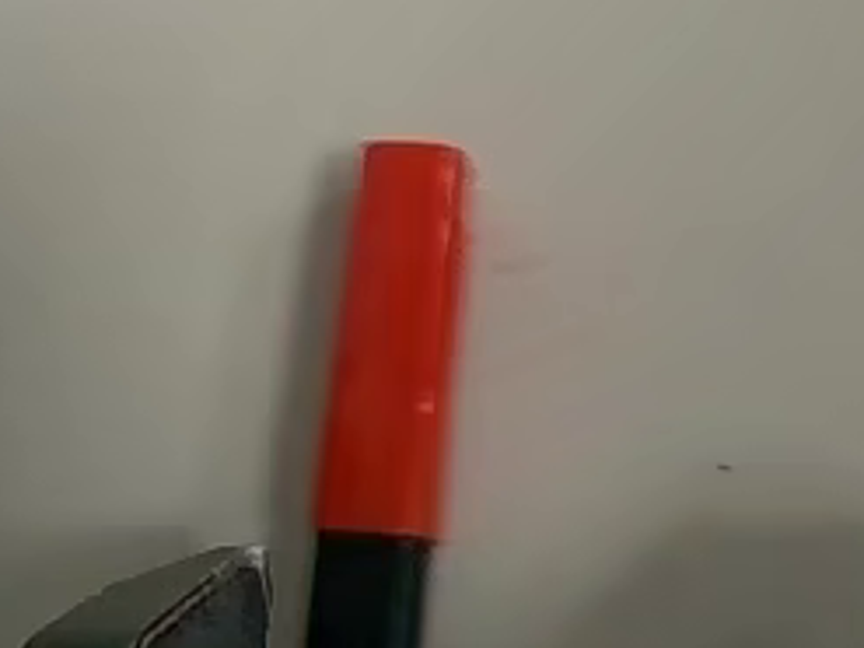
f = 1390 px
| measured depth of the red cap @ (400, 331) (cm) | 11.4 |
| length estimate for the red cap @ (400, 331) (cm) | 3.3 |
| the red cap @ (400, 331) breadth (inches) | 0.4 |
